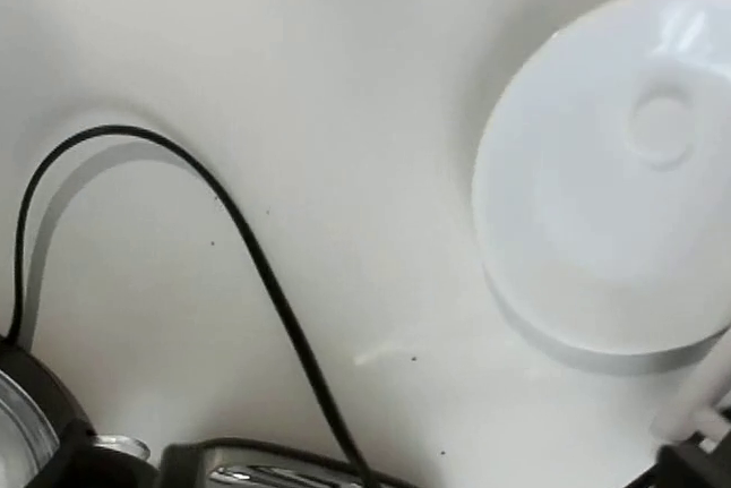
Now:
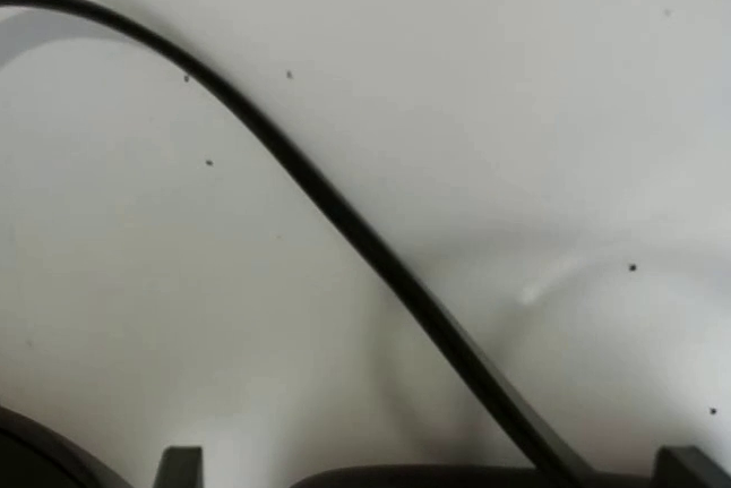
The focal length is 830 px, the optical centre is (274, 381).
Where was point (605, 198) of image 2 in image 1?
[406, 317]
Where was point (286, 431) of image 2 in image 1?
[205, 412]
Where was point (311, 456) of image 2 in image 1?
[215, 432]
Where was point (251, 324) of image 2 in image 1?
[206, 339]
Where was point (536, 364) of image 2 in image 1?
[355, 401]
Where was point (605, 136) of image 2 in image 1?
[411, 286]
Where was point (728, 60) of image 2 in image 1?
[469, 266]
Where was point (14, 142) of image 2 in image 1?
[110, 202]
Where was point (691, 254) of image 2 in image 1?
[442, 358]
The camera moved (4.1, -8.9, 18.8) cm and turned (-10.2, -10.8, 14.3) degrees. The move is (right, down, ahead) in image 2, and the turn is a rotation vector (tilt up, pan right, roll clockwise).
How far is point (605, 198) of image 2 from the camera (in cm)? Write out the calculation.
In image 1: (406, 317)
Lens distortion: small
With the camera's turn undone = (406, 317) rotated by (10.2, 10.8, -14.3) degrees = (538, 105)
Disparity in y = 105 - 198 = -93 px
Pixels from centre = 105 - 381 = -276 px
Depth = (focal length × move down - pixels from centre × move ahead) / disparity = (830 × (-8.9) - (-276) × 18.8) / (-93) = (-7387 - (-5188.8)) / (-93) = -2198.2 / (-93) = 23.6 cm
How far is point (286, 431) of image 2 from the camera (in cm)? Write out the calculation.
In image 1: (205, 412)
Lens distortion: small
With the camera's turn undone = (205, 412) rotated by (10.2, 10.8, -14.3) degrees = (352, 261)
Disparity in y = 261 - 431 = -170 px
Pixels from centre = 261 - 381 = -120 px
Depth = (focal length × move down - pixels from centre × move ahead) / disparity = (830 × (-8.9) - (-120) × 18.8) / (-170) = (-7387 - (-2256)) / (-170) = -5131 / (-170) = 30.2 cm
